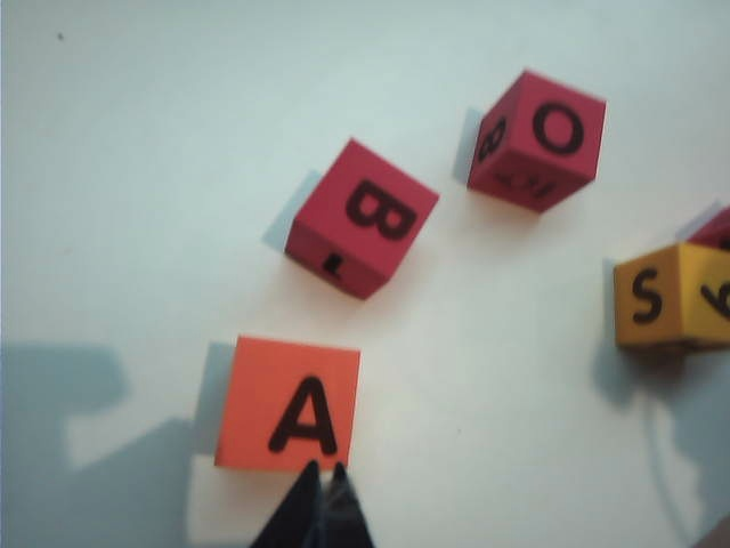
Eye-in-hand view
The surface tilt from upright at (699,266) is 89 deg.
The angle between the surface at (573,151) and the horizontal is 1 deg.
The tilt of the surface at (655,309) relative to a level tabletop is 88 deg.
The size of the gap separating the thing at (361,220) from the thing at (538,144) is 4.7 centimetres.
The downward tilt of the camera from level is 71 deg.
